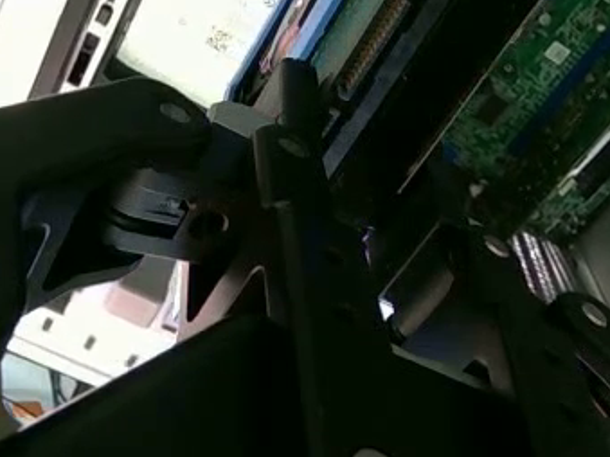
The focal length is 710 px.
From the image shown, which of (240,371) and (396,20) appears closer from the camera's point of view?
(240,371)

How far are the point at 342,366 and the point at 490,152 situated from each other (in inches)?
16.95

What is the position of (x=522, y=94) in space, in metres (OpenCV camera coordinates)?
(0.141, -0.087, 0.459)

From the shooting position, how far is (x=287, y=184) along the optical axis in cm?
10.4

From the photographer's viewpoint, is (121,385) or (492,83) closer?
(121,385)

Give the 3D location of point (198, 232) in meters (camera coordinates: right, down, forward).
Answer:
(-0.017, 0.001, 0.114)

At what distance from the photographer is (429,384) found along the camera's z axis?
8.9cm

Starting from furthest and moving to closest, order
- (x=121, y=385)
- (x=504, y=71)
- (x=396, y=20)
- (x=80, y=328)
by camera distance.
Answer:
(x=80, y=328), (x=504, y=71), (x=396, y=20), (x=121, y=385)

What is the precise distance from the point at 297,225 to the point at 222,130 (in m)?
0.03

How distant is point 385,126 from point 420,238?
0.90 inches

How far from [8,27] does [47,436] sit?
468 mm

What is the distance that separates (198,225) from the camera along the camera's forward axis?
4.45 inches

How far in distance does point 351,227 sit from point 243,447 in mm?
38

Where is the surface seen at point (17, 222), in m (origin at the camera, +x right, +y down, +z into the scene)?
(-0.032, -0.001, 0.079)

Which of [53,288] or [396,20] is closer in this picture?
[53,288]

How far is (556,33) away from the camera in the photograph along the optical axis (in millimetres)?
434

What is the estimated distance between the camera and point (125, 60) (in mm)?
309

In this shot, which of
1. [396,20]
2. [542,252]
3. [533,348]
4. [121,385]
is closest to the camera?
[121,385]

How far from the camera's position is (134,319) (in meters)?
0.41

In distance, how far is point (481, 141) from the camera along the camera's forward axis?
0.48m

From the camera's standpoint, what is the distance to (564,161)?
41.6 cm

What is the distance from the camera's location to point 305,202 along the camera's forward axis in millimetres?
101

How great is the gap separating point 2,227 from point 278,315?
3.3 centimetres
